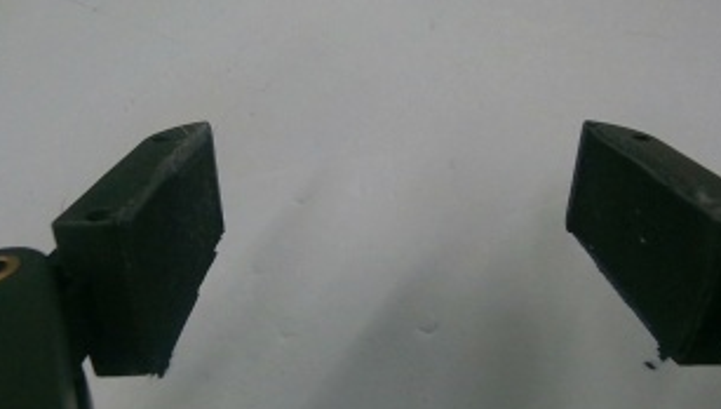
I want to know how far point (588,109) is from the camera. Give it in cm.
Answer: 14.3 centimeters.
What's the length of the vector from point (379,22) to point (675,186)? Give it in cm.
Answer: 13.4 centimeters.
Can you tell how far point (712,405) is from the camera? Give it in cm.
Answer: 9.9 centimeters.
